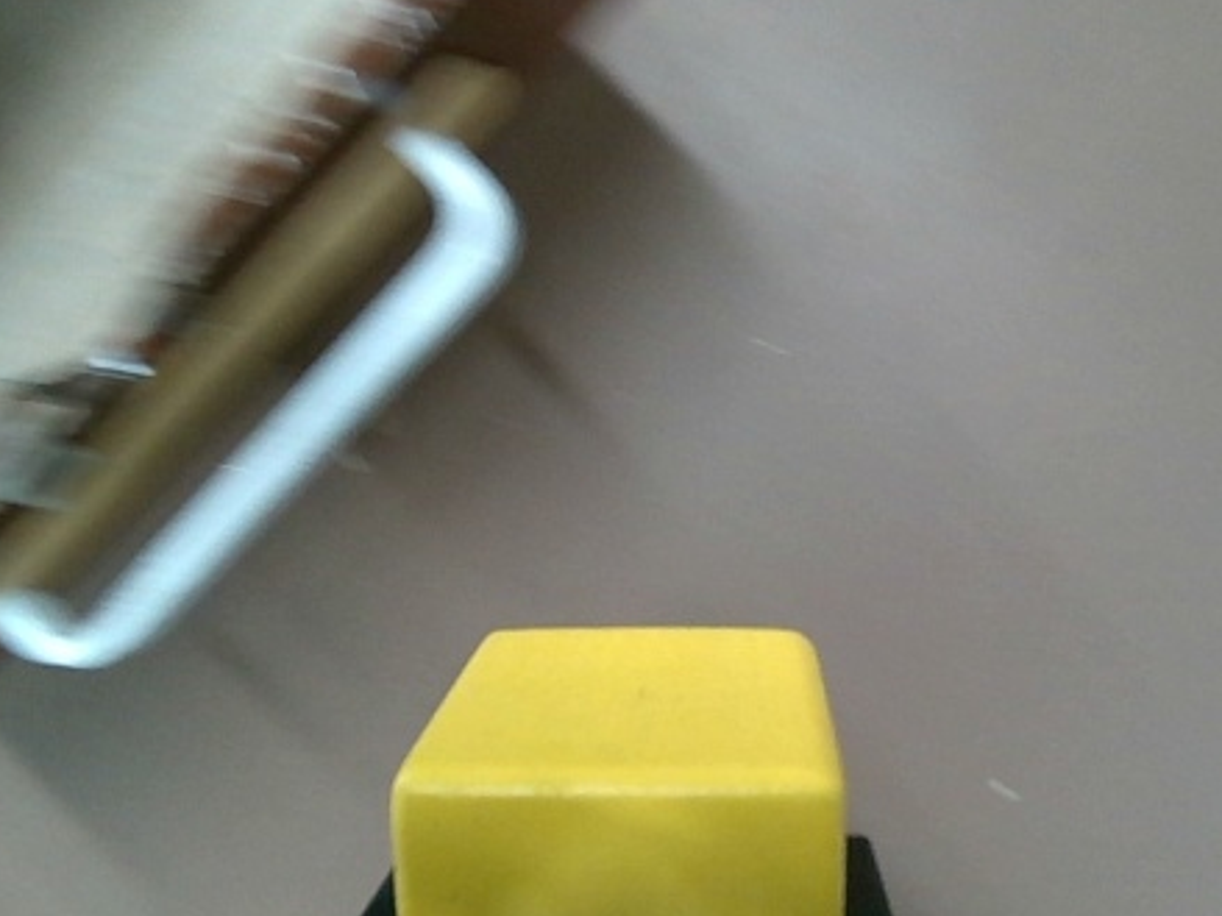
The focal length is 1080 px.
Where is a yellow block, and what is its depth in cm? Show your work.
Pixel: (616, 803)
Endpoints: (399, 893), (842, 893)
Span in the image = 842 − 399 = 443 px
Actual span ≈ 5.0 cm
Depth = focal length × actual span / span in the image = 1080 × 5.0 / 443 = 12.2 cm
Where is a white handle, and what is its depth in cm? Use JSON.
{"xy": [463, 263], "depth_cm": 25.8}
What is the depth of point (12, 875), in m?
0.433
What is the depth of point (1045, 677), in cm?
40.2
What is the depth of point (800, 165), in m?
0.401
